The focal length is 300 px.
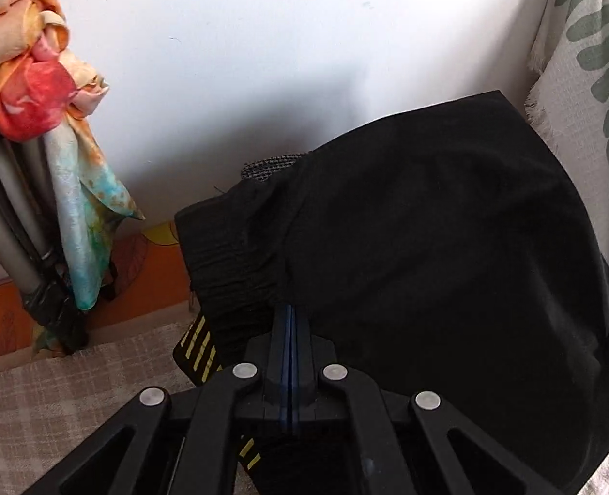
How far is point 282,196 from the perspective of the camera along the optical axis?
14.3 cm

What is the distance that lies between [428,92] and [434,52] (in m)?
0.049

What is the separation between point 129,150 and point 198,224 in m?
0.092

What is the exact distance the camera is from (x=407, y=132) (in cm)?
15.9

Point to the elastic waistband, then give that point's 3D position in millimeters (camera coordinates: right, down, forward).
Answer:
[230,257], at (-33, 5, 130)

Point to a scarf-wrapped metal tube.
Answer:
(32, 92)

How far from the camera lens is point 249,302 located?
0.122m

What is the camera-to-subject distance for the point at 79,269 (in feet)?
0.407

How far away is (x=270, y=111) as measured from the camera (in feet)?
0.659

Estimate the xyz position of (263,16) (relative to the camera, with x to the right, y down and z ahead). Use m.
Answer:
(-0.024, -0.140, 0.138)

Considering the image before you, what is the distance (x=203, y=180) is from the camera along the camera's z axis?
0.222m

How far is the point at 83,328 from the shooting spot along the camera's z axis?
0.153 meters

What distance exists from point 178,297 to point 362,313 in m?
0.138

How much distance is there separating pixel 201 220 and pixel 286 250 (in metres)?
0.044

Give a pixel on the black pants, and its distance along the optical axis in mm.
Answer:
[429,257], 141 mm

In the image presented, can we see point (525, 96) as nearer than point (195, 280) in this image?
No

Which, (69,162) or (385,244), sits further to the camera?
(385,244)

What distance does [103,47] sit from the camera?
106mm

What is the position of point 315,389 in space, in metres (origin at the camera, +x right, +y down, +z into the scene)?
(0.003, 0.039, 0.075)

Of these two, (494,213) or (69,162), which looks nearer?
(69,162)
